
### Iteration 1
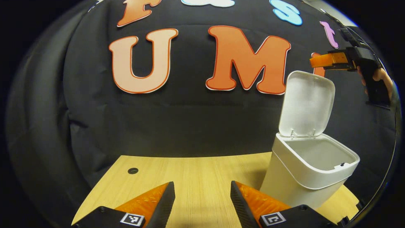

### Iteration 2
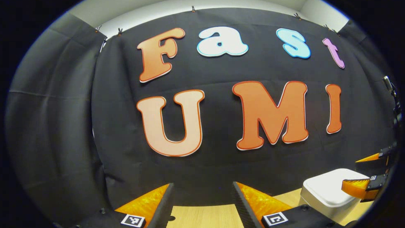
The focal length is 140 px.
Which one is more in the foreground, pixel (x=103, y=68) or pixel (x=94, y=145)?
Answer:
Pixel (x=94, y=145) is the nearer one.
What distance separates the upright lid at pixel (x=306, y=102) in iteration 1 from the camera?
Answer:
That's 0.285 m.
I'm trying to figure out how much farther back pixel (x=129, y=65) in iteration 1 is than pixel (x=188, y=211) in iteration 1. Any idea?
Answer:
Around 0.117 m deeper.
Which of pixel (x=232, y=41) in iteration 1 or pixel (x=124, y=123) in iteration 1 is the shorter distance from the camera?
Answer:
Pixel (x=232, y=41) in iteration 1.
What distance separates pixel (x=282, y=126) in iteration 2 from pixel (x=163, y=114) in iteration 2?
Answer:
Around 0.512 m, point to point.
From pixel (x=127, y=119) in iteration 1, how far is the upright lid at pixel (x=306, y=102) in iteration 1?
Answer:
Looks like 0.684 m.
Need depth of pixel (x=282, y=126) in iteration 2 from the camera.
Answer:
The camera is 0.497 m from pixel (x=282, y=126) in iteration 2.
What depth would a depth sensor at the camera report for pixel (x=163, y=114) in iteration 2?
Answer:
About 0.527 m from the camera.
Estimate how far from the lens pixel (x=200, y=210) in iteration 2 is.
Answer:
0.517 m or so.
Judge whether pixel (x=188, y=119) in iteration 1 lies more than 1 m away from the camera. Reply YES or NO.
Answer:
NO
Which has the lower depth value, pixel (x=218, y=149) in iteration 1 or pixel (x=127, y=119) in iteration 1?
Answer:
Going with pixel (x=127, y=119) in iteration 1.
